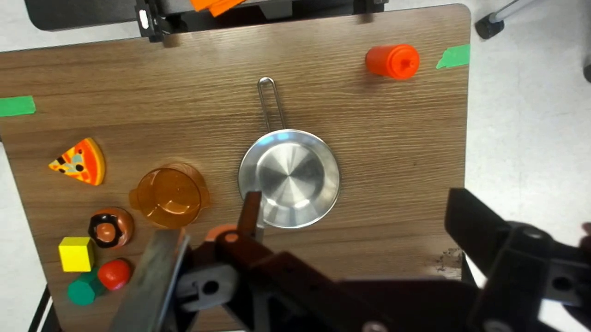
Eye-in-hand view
- Depth reading at the tomato in cm? A rough figure will do.
= 48
- Range to the toy pizza slice in cm? A rough figure will do.
= 45
- how far the yellow block at <76, 255> from the toy pizza slice at <83, 161>
Measure in cm. A rough figure will do.
= 14
- Please estimate how far the green block at <84, 290> lies from the amber pot at <170, 194>. Measure in cm. A rough figure will do.
= 18
- Who's closer to the camera, the yellow block at <76, 255> or the red squeeze bottle?
= red squeeze bottle
- The amber pot: how wide in cm? A rough figure will do.
= 9
